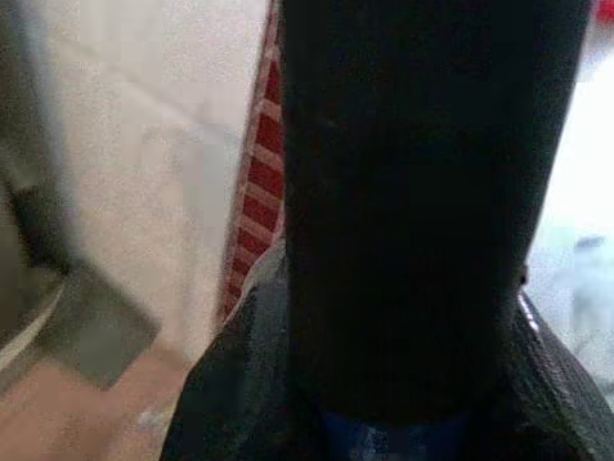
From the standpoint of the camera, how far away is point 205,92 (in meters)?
0.439

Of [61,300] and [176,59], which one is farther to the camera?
[61,300]

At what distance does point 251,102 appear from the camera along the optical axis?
41.3cm

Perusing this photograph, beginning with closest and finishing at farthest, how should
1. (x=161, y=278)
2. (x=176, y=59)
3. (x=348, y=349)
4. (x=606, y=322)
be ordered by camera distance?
(x=348, y=349), (x=176, y=59), (x=161, y=278), (x=606, y=322)

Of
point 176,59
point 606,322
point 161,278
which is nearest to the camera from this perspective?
point 176,59

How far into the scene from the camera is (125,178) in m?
0.596

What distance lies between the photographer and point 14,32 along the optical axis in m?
0.548

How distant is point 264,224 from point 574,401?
1.406 feet

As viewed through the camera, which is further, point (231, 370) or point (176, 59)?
point (176, 59)

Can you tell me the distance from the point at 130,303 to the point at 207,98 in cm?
48.3

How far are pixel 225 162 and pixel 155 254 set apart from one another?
25.4 centimetres

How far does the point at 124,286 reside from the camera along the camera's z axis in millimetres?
796

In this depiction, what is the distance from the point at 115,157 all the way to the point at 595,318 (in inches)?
39.01

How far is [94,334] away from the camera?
843 millimetres

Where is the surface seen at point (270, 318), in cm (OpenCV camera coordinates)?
(-0.5, 1.2, 6.8)

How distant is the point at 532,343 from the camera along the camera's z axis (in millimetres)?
65

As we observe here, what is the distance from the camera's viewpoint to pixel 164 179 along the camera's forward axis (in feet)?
1.814

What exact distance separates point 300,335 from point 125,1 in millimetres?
449

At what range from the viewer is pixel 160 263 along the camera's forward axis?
2.249ft

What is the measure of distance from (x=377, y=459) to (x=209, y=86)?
409 mm

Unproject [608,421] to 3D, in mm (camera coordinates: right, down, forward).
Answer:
(36, 23, 60)

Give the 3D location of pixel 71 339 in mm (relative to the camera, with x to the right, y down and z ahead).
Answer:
(-375, 173, 836)
